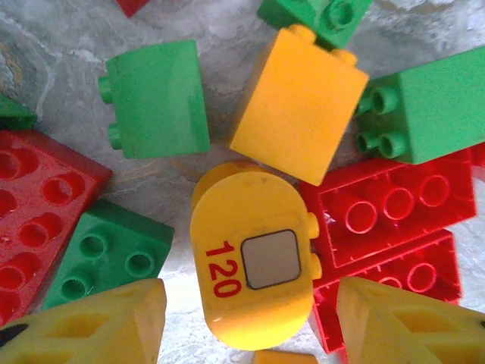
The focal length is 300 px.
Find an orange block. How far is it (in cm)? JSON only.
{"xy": [298, 95], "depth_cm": 8.9}
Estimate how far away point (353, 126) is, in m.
0.13
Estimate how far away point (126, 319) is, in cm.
6.6
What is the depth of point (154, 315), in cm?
8.4
